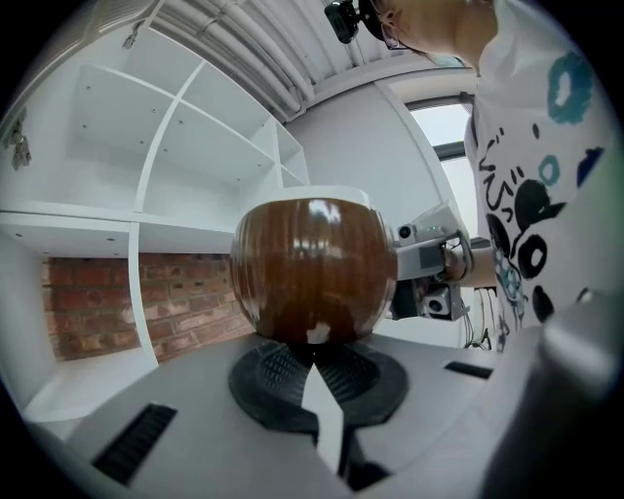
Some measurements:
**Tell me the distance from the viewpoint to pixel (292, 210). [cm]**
6.8 centimetres

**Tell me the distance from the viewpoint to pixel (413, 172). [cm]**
82.7 centimetres

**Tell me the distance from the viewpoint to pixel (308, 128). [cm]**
118.7 centimetres

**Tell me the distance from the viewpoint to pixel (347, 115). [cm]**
101.6 centimetres

